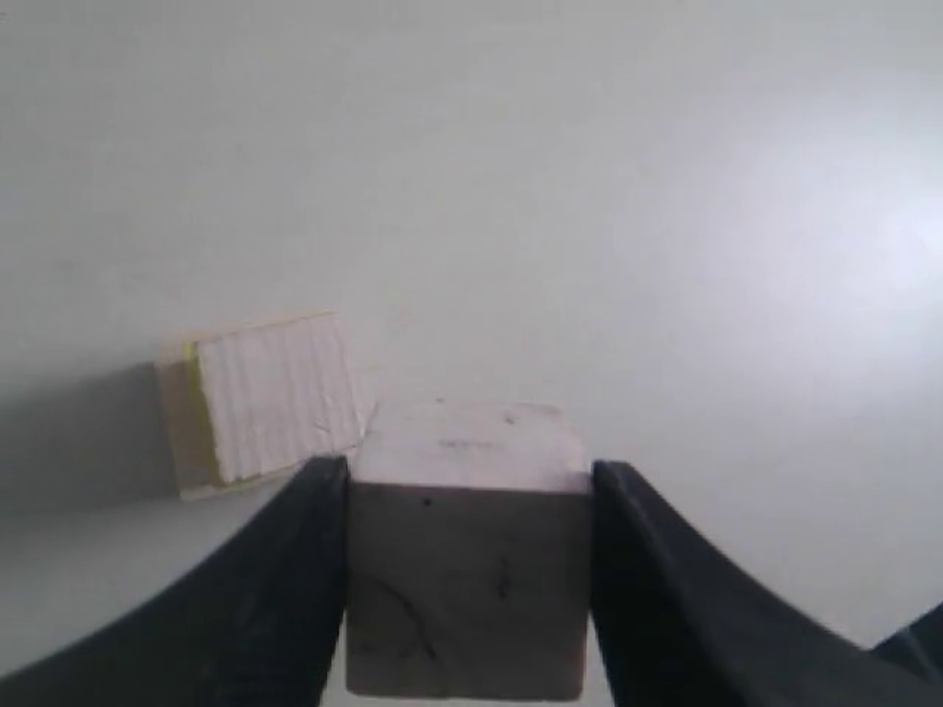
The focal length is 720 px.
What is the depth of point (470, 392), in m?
0.47
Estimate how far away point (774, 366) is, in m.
0.55
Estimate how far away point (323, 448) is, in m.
0.25
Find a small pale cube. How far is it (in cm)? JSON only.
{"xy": [469, 516], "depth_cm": 9.8}
